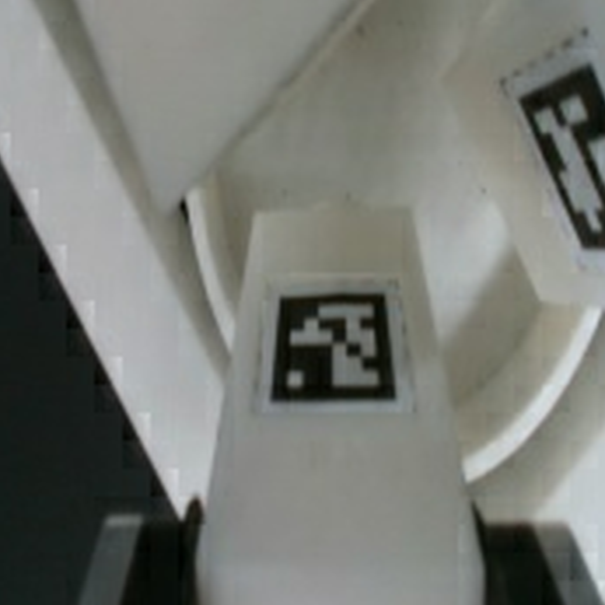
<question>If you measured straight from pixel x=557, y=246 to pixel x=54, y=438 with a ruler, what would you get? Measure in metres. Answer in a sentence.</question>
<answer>The distance is about 0.143 metres.</answer>
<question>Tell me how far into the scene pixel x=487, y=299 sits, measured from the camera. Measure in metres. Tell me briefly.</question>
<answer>0.148 metres, roughly.</answer>
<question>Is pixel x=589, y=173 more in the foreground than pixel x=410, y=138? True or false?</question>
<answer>true</answer>
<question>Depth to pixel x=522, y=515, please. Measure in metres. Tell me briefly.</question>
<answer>Estimated at 0.134 metres.</answer>
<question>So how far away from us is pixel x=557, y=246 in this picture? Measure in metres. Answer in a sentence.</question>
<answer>Pixel x=557, y=246 sits about 0.110 metres away.</answer>
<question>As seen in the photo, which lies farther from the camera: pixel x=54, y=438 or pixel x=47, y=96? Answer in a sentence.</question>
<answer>That would be pixel x=54, y=438.</answer>
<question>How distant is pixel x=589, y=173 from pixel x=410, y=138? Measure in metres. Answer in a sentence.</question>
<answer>I'd say 0.057 metres.</answer>
